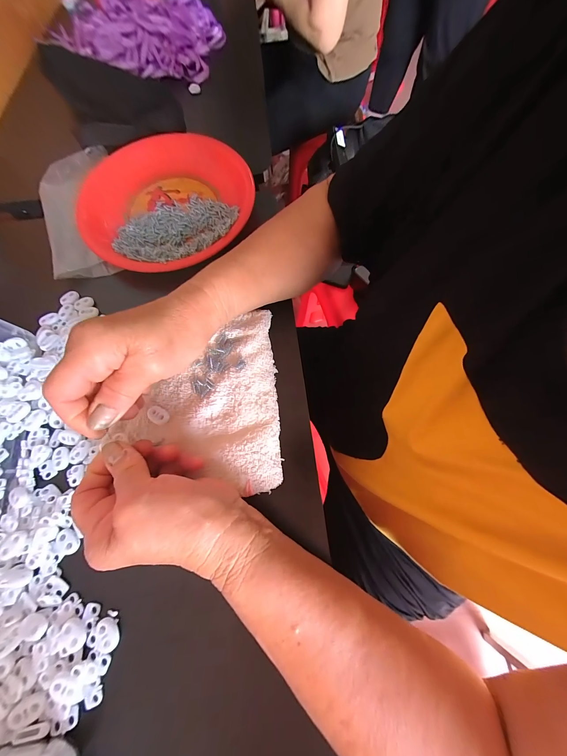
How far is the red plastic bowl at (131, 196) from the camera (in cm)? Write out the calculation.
Endpoints: (77, 201), (254, 201)
True size ≈ 24.1 cm
Size in the image = 254 - 77 = 177 px
Focal length ≈ 260 px
Depth = focal length · true size / size in the image = 260 · 24.1 / 177 = 35.4 cm
